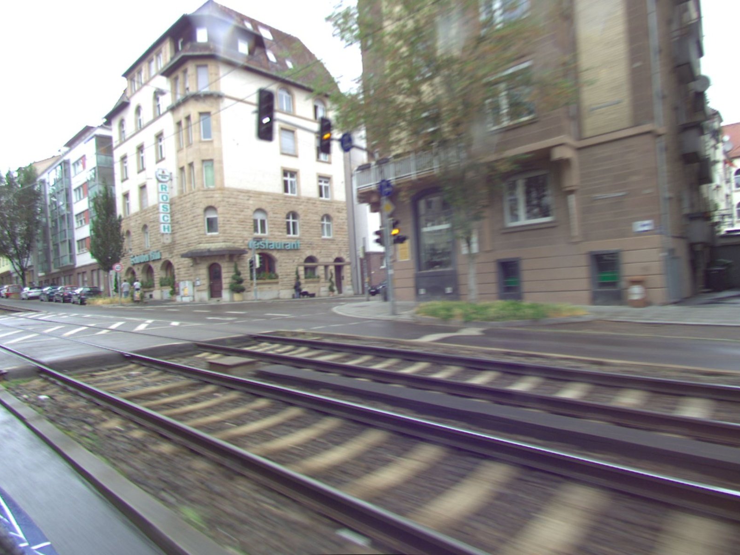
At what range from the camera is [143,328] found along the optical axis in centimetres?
1085

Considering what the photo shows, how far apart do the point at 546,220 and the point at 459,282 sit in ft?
13.4

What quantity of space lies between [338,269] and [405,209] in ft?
71.8

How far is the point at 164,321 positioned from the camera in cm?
1270

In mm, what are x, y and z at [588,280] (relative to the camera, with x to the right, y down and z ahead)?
(7095, 88, 14976)

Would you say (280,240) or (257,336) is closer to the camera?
(257,336)

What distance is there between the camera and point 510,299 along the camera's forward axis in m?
12.5

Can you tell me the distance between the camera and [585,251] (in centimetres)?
1499

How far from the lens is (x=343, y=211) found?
4127cm

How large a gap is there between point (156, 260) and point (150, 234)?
2.38 metres

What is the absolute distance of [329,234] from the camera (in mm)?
39920

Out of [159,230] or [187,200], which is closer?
[187,200]

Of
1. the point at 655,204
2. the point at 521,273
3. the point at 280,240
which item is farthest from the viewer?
the point at 280,240

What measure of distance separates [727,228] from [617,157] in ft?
49.8

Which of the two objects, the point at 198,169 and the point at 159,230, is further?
the point at 159,230

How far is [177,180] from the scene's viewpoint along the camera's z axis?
113 feet

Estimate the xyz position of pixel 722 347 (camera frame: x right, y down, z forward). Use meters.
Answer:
(5.26, 1.01, 6.90)

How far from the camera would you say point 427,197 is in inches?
764

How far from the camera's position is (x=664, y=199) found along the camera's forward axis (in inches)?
555

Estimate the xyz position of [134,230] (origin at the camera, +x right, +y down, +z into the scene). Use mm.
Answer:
(-20658, -4040, 40394)

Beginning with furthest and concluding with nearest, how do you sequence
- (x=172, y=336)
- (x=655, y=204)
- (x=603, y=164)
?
(x=603, y=164) > (x=655, y=204) > (x=172, y=336)

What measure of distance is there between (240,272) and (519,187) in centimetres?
2154

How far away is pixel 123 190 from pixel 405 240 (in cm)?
3320
